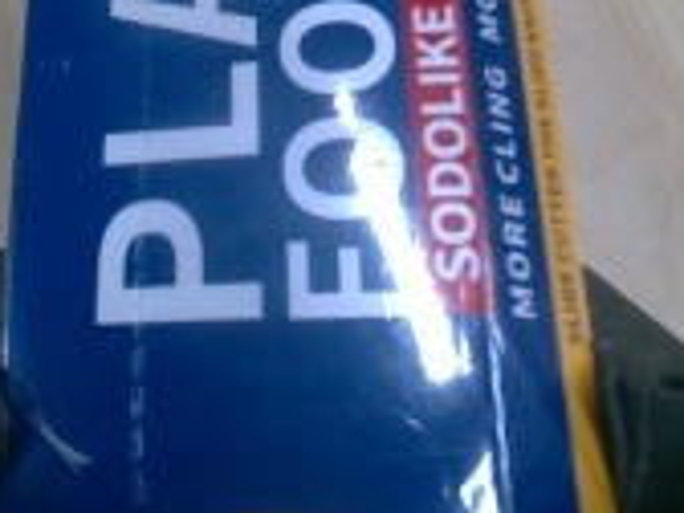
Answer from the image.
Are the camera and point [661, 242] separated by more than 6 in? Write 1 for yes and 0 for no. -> 1
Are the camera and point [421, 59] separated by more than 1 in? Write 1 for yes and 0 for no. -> 1
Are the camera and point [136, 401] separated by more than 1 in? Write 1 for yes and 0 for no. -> 1
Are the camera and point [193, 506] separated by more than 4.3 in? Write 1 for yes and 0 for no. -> 0
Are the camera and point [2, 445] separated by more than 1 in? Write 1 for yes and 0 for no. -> 1
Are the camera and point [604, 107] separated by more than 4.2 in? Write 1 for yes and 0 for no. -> 1
